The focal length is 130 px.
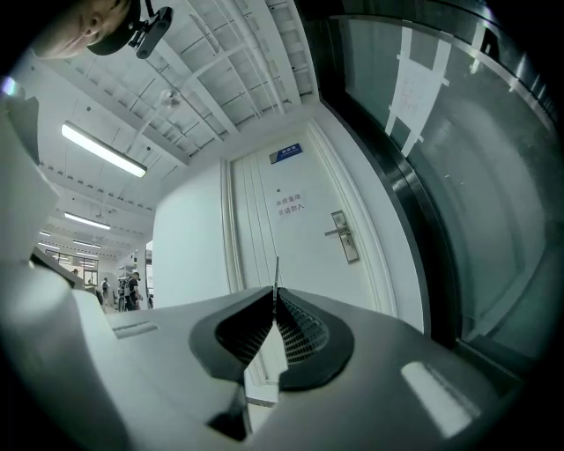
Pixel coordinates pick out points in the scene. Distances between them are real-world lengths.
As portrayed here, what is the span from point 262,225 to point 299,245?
32.0 cm

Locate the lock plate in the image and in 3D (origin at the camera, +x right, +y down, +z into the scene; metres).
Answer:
[344,235], at (0.399, 0.080, 0.794)

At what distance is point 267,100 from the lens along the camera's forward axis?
1223mm

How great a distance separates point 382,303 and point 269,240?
83.5 cm

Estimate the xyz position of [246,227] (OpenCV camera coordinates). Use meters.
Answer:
(-0.279, 0.038, 1.049)

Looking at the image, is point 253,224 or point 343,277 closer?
point 343,277

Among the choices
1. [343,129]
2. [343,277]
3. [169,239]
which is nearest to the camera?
[343,277]

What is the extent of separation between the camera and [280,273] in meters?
0.872

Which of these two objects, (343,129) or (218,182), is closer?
(343,129)

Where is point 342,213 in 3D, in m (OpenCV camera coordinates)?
(0.405, -0.062, 0.833)

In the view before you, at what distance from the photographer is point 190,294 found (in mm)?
1043

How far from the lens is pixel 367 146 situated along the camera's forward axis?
0.768 metres

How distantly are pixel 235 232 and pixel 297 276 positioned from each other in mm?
584

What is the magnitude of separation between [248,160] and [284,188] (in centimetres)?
54.0

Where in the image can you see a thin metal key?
[277, 272]

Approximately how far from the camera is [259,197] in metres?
1.076

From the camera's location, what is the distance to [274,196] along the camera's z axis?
3.383 feet

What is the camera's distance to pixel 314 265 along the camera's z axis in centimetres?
81.7

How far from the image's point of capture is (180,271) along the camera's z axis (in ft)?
3.779
